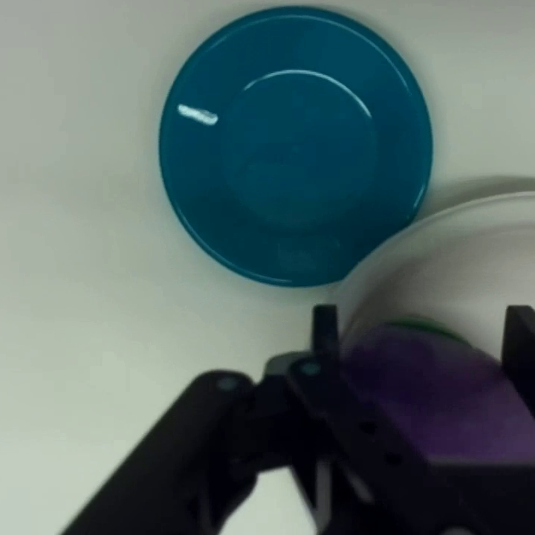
Q: Measure the width of the blue round dish from the image.
A: 100 mm
Q: From where this photo was taken, how far away is the blue round dish?
A: 203 mm
